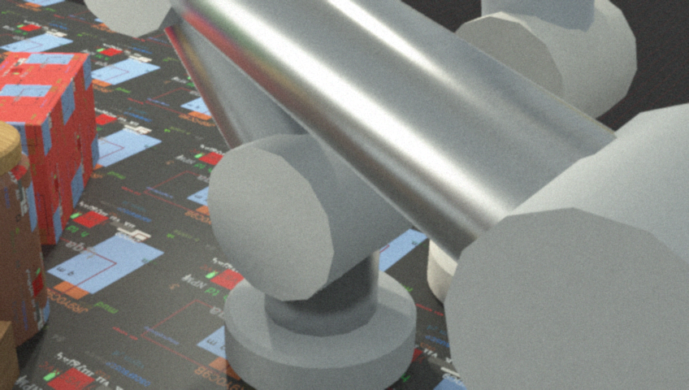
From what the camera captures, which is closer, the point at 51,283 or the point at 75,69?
the point at 51,283

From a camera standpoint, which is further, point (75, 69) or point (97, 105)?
point (97, 105)

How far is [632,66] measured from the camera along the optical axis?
2.065 feet

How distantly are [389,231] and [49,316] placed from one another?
0.255 m

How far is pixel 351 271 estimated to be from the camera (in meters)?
0.565

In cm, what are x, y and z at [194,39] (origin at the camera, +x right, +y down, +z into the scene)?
(-8.7, -9.0, 54.4)

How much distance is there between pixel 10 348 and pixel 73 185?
0.770ft

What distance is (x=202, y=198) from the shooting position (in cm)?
81.4

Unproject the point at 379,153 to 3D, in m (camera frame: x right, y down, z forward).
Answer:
(0.014, -0.016, 0.367)

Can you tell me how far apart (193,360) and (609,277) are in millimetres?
402

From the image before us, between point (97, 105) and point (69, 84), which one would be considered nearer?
point (69, 84)

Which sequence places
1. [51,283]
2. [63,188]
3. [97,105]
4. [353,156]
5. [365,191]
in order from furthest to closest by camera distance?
[97,105], [63,188], [51,283], [365,191], [353,156]

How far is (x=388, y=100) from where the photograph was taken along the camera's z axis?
1.197ft

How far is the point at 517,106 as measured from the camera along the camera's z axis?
334mm

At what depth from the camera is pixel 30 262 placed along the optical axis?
603mm

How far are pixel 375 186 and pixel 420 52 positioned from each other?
0.057 meters

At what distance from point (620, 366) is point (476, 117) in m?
0.108

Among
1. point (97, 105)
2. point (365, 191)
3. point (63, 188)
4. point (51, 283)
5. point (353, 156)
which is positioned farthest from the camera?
point (97, 105)

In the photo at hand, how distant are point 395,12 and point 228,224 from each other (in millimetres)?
206

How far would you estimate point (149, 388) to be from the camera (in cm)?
58.6

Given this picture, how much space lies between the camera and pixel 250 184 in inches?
21.07

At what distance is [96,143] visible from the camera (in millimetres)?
865

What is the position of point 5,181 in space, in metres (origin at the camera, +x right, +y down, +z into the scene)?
(-0.205, -0.008, 0.568)
